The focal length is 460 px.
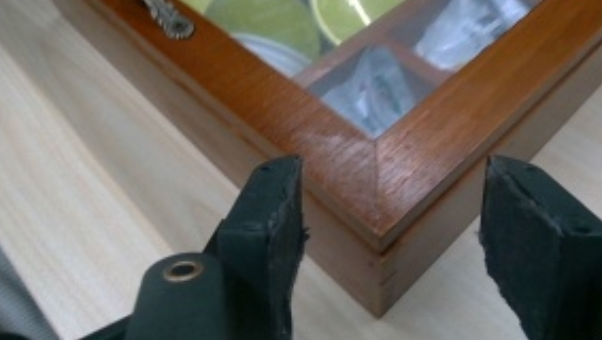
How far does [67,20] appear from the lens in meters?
0.278

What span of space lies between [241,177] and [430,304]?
86 mm

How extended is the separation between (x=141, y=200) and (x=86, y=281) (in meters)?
0.038

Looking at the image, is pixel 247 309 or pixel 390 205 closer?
pixel 247 309

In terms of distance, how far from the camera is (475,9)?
18.1 centimetres

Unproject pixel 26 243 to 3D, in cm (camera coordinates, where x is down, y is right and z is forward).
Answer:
(3.0, -11.0, 19.9)

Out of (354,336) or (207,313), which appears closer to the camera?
(207,313)

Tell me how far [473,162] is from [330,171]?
4.4 centimetres

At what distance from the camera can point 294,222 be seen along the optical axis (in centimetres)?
8.9

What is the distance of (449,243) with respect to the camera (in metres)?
0.169

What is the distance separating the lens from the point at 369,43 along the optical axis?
0.559ft

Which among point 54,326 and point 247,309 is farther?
point 54,326

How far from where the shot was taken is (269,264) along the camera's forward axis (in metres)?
0.075

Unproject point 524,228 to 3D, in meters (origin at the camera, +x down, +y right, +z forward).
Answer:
(0.009, 0.036, 0.071)

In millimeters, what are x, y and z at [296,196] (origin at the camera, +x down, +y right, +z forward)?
(5, -1, 91)

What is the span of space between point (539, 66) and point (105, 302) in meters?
0.175

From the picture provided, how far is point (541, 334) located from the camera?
0.227 feet

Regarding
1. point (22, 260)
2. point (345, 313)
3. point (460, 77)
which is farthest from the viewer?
point (22, 260)

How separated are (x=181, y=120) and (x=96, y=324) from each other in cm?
8.5

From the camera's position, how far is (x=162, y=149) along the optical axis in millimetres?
219

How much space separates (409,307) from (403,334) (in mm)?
10

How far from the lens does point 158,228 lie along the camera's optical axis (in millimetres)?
196

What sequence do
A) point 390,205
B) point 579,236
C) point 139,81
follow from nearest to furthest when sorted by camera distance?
point 579,236 < point 390,205 < point 139,81
